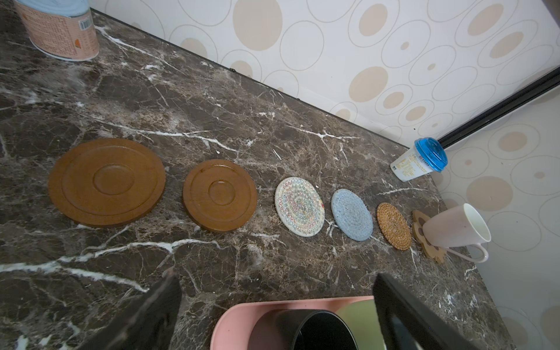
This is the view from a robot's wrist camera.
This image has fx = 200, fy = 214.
Consider two statements: the wooden disc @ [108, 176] is to the right of the black mug, and the wooden disc is to the left of the black mug. Which statement fails, the first claim or the second claim? Answer: the first claim
When handing tools across in bottom-to-top image order, which of the wooden disc or the black mug passes over last? Answer: the wooden disc
With zero at the image's left edge, would a horizontal ruler reading at the wooden disc exceed one at the black mug? Answer: no
If a gradient fades the image to black at its bottom edge, which of the wooden disc or the black mug would be dimmed more? Answer: the black mug
